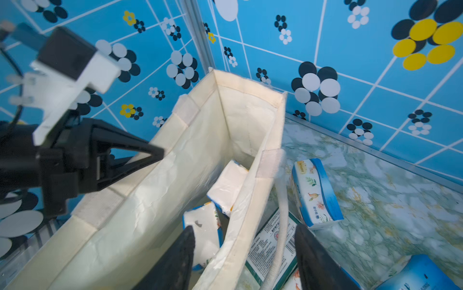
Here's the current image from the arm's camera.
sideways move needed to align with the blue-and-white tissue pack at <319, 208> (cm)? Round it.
16 cm to the right
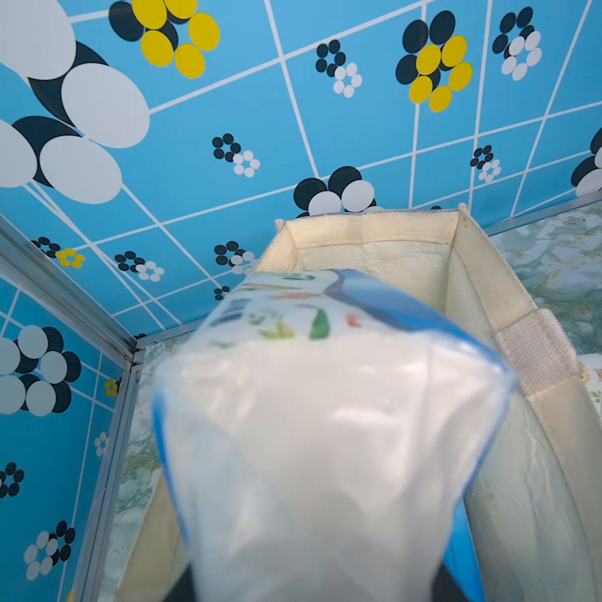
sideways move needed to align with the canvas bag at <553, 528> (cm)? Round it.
12 cm to the right
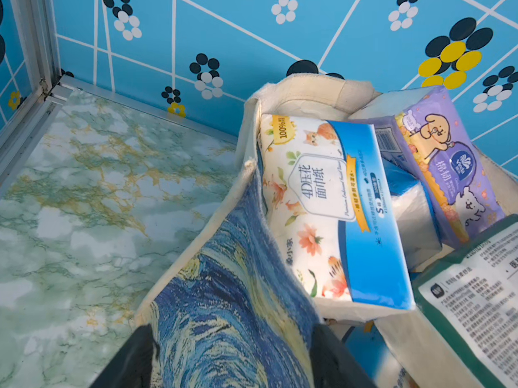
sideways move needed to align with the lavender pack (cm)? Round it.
16 cm to the right
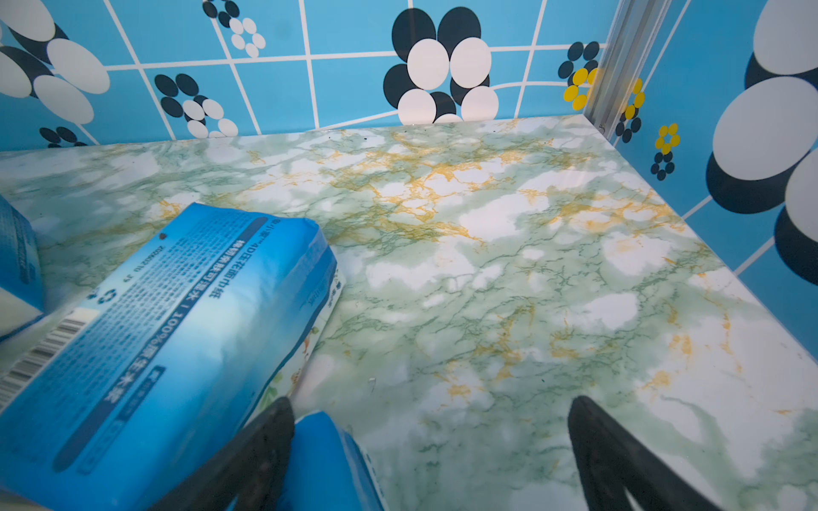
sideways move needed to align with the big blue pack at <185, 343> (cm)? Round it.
10 cm to the left
